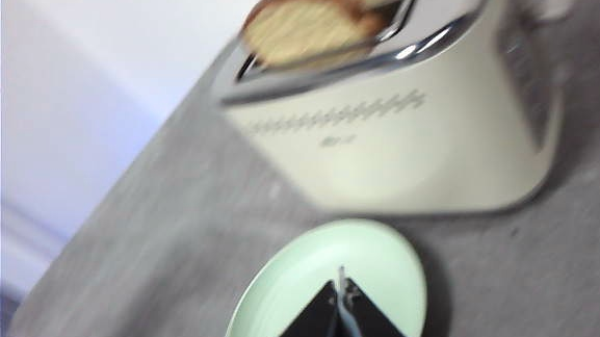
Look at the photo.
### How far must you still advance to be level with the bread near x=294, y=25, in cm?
23.5 centimeters.

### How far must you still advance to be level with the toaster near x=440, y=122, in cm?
19.7 centimeters.

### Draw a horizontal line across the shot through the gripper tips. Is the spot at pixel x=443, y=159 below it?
No.

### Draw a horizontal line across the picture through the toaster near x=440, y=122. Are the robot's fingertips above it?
No.

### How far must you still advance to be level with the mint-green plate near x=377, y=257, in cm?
26.1 centimeters.

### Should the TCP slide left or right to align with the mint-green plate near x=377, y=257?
Right.

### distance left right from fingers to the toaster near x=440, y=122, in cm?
Right: 6.7 centimeters.

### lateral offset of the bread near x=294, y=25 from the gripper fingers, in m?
Left: 0.032 meters.

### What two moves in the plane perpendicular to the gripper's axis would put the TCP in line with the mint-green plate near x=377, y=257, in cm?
Right: 3.4 centimeters and down: 12.8 centimeters.

